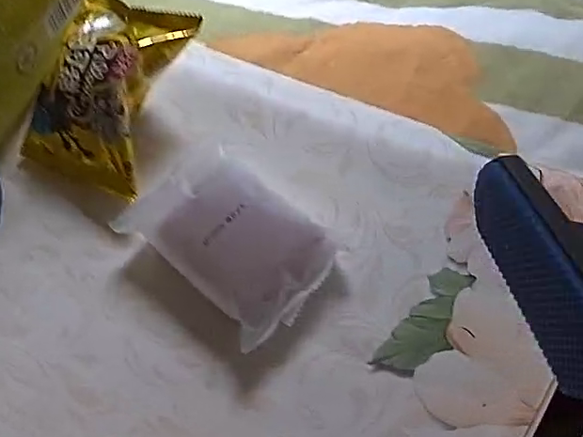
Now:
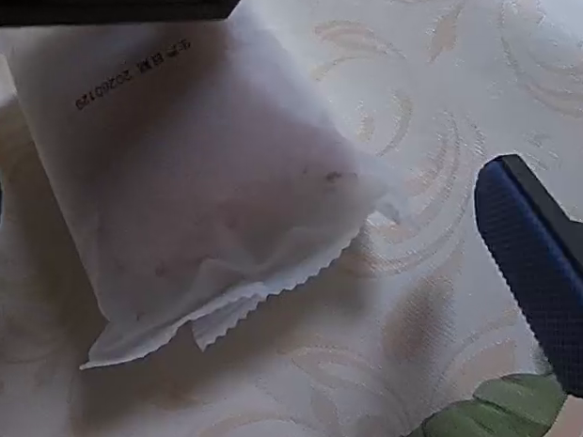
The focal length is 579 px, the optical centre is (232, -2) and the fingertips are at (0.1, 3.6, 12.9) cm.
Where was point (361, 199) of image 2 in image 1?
[331, 246]
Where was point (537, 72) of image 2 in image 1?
[393, 170]
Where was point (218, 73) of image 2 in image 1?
[259, 212]
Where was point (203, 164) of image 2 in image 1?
[266, 248]
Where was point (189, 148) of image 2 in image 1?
[259, 245]
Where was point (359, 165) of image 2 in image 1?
[326, 233]
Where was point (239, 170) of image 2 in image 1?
[283, 246]
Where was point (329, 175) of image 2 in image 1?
[316, 239]
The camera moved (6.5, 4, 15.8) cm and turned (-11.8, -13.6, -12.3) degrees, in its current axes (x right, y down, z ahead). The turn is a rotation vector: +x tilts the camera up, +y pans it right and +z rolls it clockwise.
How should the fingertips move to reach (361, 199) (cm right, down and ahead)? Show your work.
Same point in image 1: (331, 246)
Lens distortion: noticeable, but triangulation still works here
With the camera's turn undone = (331, 246) rotated by (11.8, 13.6, 12.3) degrees = (424, 155)
Disparity in x = 424 - 361 = 63 px
Pixels from centre = 424 - 232 = 192 px
Depth = (focal length * move right - pixels from centre * move ahead) / disparity = (579 * 6.5 - 192 * 15.8) / 63 = (3763.5 - 3033.6) / 63 = 729.9 / 63 = 11.6 cm
Right of the camera ~ 2.8 cm
Down from the camera ~ 4.3 cm
From the fingertips = (right, down, depth) - fingertips = (2.8, 4.3, 11.6) - (0.1, 3.6, 12.9) = (2.7, 0.7, -1.3) cm
Between the fingers? maybe
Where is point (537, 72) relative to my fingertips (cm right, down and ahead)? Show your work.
Same point in image 1: (393, 170)
Lens distortion: too large to triangulate
Depth ~ 13.7 cm
Right of the camera ~ 8.1 cm
Down from the camera ~ 2.0 cm
From the fingertips = (right, down, depth) - fingertips = (8.1, 2.0, 13.7) - (0.1, 3.6, 12.9) = (8.0, -1.6, 0.8) cm
Between the fingers? no
